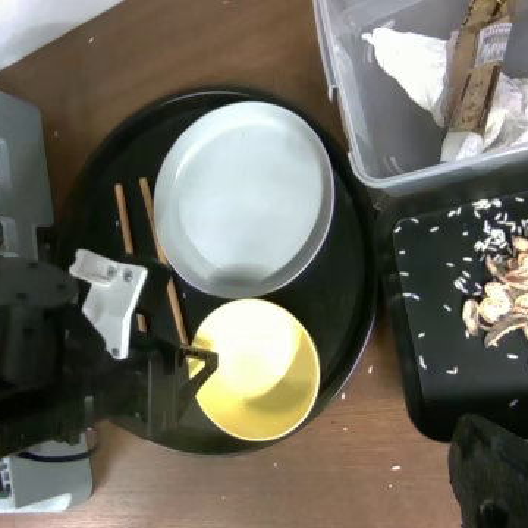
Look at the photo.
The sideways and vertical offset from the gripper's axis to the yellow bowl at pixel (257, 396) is 31 millimetres to the right and 228 millimetres down.
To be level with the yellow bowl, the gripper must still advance 283 millimetres.
